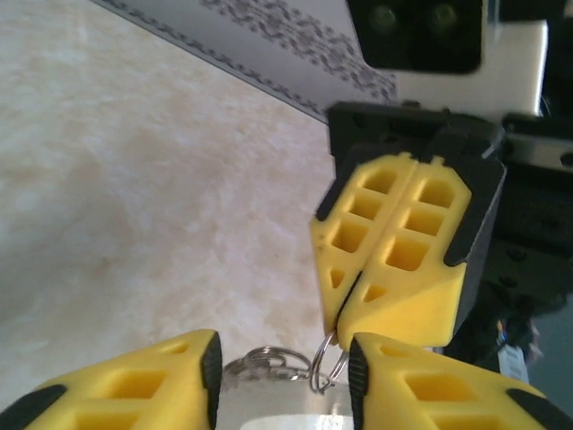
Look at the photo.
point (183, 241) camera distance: 39.3 centimeters
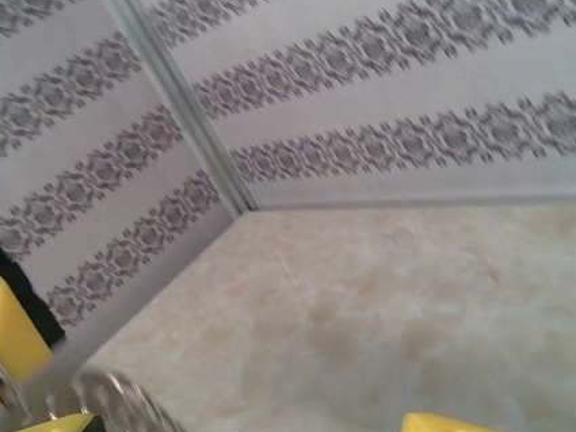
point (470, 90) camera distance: 60.3 centimeters
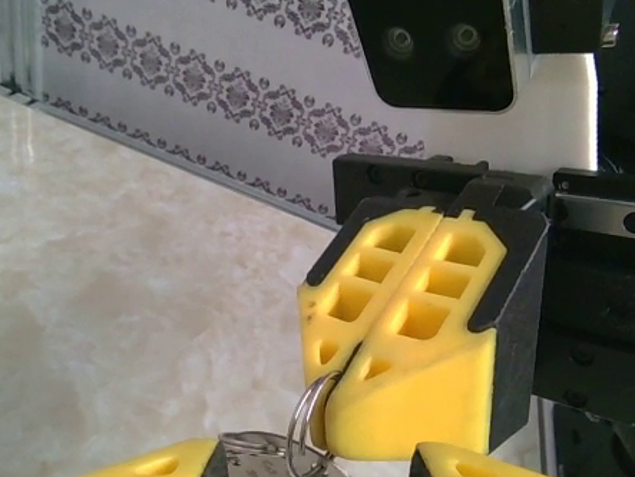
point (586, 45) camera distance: 13.1 centimeters
